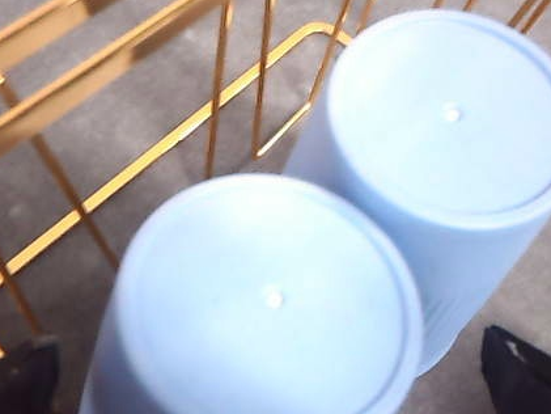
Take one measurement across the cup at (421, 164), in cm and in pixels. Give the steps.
Physical size ~ 5.6 cm
Edge pixels: (323, 89), (528, 246)
Size in pixels = sqrt((528 - 323)**2 + (246 - 89)**2) = 258 px
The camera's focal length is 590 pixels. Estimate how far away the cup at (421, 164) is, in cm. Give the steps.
Distance = focal length * physical size / size in pixels = 590 * 5.6 / 258 = 12.8 cm
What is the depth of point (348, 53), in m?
0.13
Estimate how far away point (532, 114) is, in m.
0.13
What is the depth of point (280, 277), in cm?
10.7
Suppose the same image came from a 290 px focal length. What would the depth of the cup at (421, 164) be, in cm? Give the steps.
Distance = focal length * physical size / size in pixels = 290 * 5.6 / 258 = 6.3 cm
